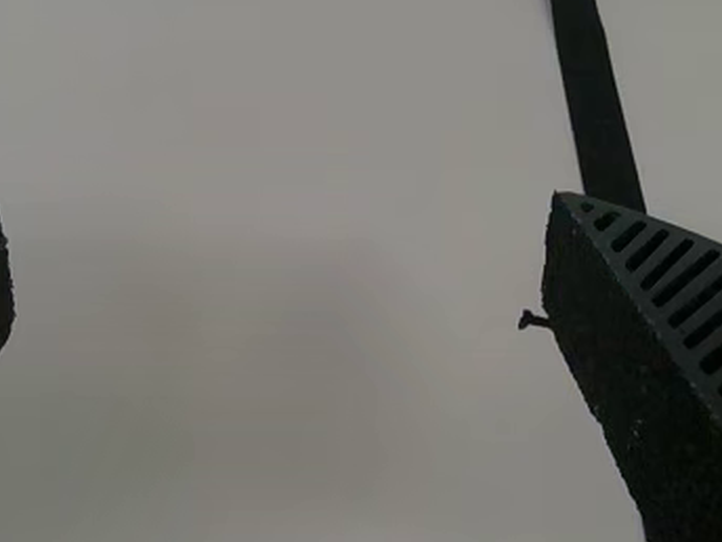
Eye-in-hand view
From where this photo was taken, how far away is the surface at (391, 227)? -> 0.337 metres
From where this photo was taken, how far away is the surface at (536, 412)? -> 0.294 metres
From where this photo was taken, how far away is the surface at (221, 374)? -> 0.298 metres
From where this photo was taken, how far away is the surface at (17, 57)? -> 0.389 metres
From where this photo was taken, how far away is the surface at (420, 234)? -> 0.337 metres
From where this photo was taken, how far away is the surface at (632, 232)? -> 0.106 metres
